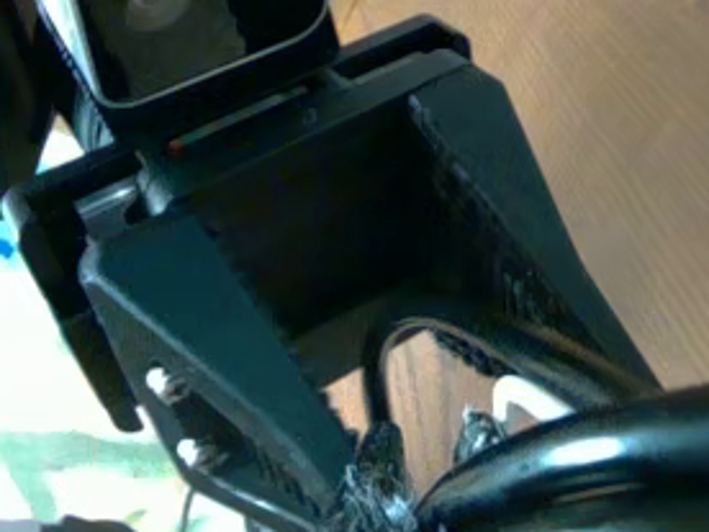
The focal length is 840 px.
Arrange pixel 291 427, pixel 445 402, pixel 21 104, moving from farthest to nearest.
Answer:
pixel 445 402 → pixel 21 104 → pixel 291 427

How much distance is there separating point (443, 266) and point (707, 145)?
0.185 meters

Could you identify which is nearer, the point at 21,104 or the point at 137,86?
the point at 137,86

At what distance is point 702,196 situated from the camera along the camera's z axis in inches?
11.91

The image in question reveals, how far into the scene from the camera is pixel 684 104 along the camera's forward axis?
325 mm

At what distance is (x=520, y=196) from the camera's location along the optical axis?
0.143 meters

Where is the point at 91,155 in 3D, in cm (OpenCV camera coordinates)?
(-5.0, -2.1, 16.2)

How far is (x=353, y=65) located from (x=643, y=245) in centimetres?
19.6

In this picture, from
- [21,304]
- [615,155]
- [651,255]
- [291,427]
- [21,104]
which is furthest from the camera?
[21,304]

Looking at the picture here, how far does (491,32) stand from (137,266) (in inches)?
16.74

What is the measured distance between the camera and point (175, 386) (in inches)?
5.52

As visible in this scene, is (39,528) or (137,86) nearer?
(137,86)

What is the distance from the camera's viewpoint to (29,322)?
1.076m

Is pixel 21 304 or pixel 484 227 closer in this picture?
pixel 484 227

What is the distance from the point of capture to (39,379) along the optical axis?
1.120 metres

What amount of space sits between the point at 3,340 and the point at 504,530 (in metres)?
1.111

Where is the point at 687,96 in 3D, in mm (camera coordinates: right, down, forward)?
(135, -69, 325)

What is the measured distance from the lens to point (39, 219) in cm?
15.6

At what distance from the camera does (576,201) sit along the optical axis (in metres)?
0.379

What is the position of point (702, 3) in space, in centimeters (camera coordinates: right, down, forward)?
(14.5, -10.9, 33.1)

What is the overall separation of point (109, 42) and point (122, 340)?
0.162ft

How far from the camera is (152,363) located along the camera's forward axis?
13.9 cm
